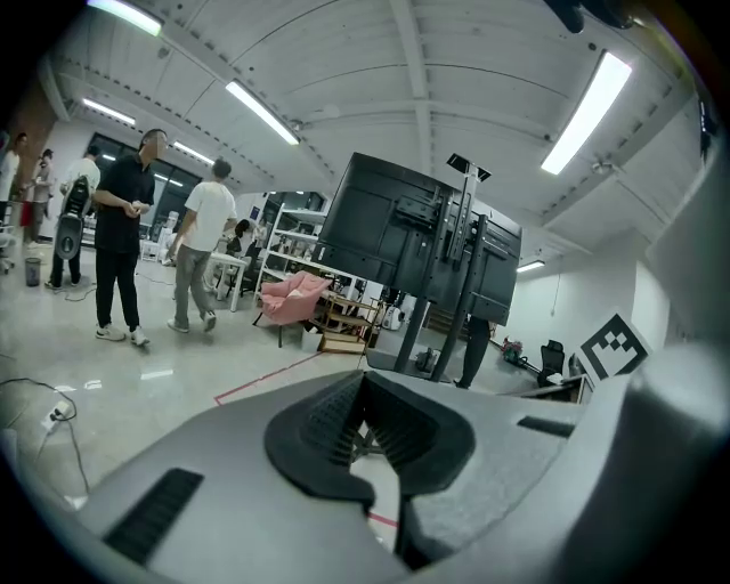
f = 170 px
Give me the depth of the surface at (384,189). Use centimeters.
Looking through the camera, the surface at (384,189) is about 82.5 cm away.
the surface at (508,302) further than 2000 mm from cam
No.
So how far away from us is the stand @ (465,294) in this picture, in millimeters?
The distance from the camera to the stand @ (465,294) is 731 mm.
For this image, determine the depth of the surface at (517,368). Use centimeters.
In this image, the depth of the surface at (517,368) is roughly 280.9 cm.
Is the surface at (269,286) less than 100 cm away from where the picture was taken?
No.
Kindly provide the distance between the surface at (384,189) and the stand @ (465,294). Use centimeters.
The Euclidean distance from the surface at (384,189) to the stand @ (465,294) measures 66.4 cm.
